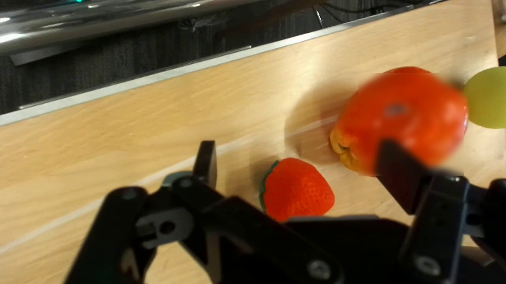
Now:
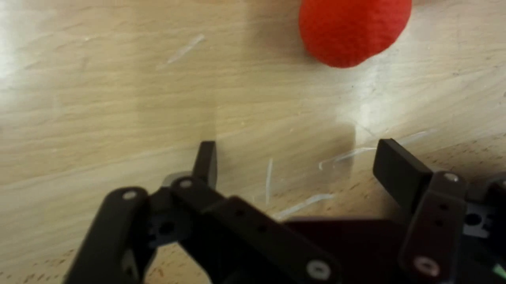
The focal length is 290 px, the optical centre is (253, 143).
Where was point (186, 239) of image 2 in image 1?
on the gripper
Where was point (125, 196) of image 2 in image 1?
on the gripper
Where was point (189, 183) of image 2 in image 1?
on the gripper
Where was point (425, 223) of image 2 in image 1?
on the gripper
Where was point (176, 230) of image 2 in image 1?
on the gripper
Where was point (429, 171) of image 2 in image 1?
on the gripper
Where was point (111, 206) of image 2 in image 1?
on the gripper
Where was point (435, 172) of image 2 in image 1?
on the gripper
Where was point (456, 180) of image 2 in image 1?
on the gripper
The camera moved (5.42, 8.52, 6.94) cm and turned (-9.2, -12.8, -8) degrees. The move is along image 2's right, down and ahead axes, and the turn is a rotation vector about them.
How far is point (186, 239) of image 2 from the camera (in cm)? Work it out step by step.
Match in image 1: it moves with the camera, so can't triangulate
Estimated depth ≈ 11.1 cm
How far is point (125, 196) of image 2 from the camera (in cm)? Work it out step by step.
Match in image 1: it moves with the camera, so can't triangulate
Estimated depth ≈ 10.2 cm
